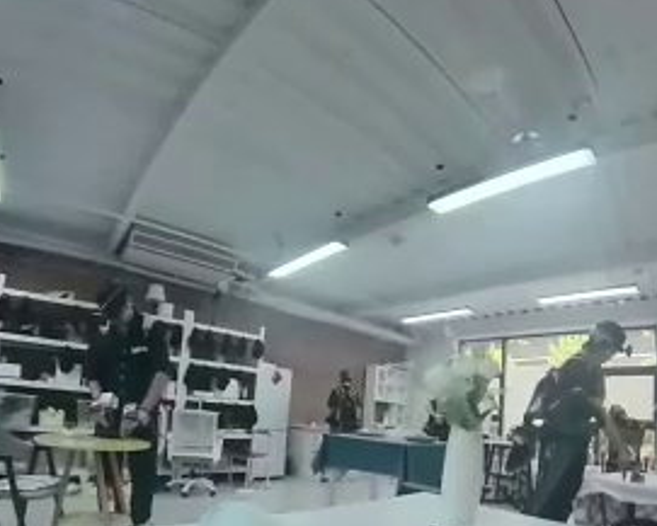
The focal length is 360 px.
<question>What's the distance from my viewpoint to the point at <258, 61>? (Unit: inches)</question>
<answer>86.6in</answer>
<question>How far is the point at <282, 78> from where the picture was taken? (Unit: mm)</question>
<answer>2319mm</answer>
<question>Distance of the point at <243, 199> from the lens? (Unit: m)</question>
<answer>3.608m</answer>
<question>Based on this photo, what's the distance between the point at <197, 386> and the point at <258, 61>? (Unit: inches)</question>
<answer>126.1in</answer>
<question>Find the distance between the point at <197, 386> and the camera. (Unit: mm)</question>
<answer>3840mm</answer>
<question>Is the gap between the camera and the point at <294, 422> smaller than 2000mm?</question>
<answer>no</answer>
